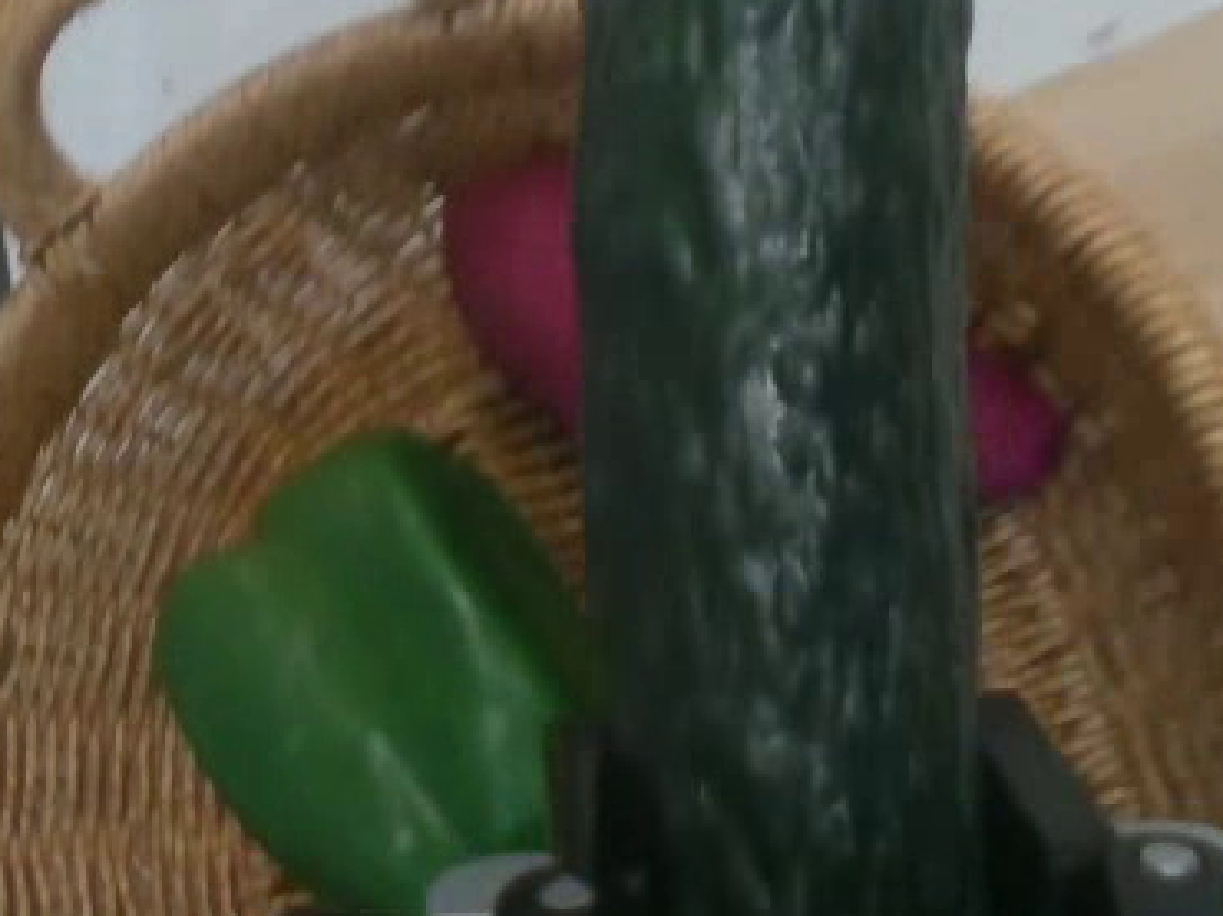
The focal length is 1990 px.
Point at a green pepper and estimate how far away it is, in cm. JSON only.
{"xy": [361, 682], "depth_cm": 33.9}
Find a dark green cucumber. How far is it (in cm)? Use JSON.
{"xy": [781, 458], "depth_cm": 15.8}
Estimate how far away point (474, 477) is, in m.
0.363
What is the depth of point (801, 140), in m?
0.162
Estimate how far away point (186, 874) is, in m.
0.407
